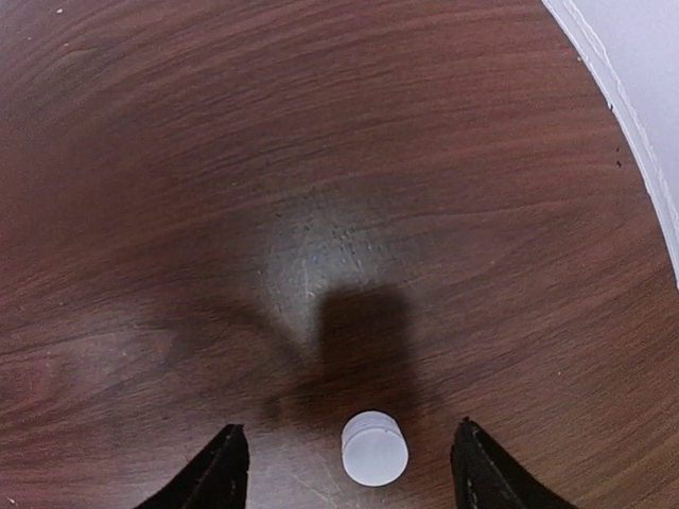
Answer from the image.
In camera coordinates, the spot at (52, 414) has a depth of 13 centimetres.
The depth of the spot at (101, 481) is 13 centimetres.
The spot at (186, 380) appears at a camera distance of 14 centimetres.
Relative to the spot at (350, 454), the spot at (82, 31) is further back by 6 centimetres.
